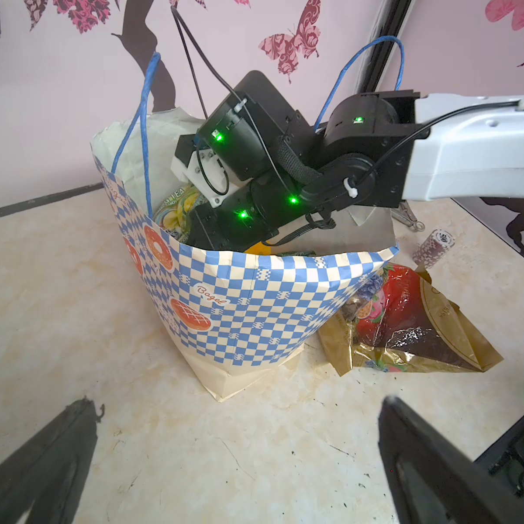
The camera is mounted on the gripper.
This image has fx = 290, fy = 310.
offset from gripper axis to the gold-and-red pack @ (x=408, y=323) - 26.3 cm right, 19.9 cm down.
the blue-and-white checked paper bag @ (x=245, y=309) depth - 28.2 cm.
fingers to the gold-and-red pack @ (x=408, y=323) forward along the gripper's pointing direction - 28.1 cm.
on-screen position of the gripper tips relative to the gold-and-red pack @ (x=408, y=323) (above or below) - Below.
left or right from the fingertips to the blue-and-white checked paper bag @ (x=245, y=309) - Right.
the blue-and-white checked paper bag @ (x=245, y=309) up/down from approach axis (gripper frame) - 8.6 cm down.
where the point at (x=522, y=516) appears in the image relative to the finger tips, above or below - Below.
